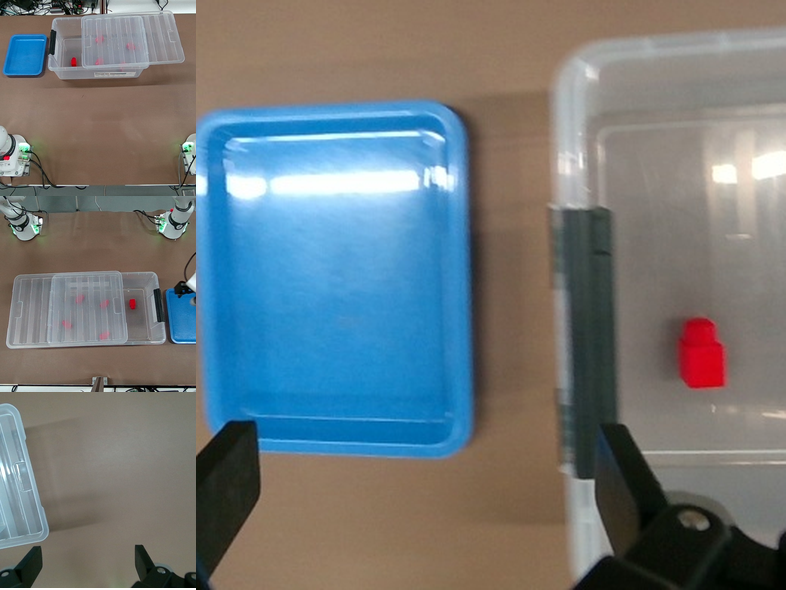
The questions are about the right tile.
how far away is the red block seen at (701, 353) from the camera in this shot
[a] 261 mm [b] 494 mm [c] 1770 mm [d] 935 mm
b
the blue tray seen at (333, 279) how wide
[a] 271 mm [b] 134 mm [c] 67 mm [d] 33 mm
a
